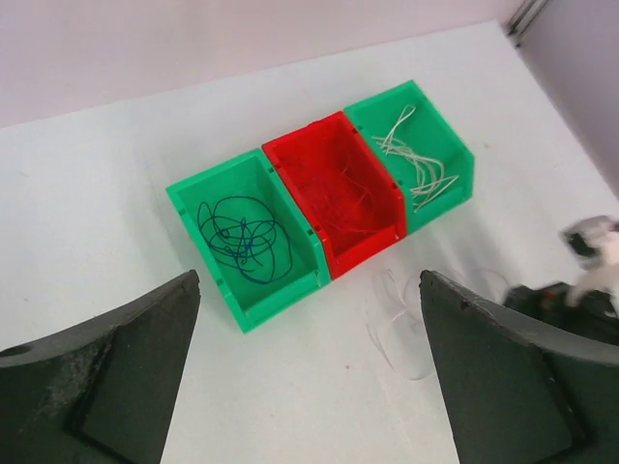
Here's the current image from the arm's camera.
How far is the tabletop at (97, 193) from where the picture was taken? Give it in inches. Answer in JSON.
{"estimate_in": 19.0}
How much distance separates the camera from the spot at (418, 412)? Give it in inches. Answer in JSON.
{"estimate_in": 17.8}
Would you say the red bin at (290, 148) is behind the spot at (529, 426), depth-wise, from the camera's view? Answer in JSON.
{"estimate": true}
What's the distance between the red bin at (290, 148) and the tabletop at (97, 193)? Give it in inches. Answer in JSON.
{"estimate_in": 10.1}
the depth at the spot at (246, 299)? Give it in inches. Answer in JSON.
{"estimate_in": 18.3}
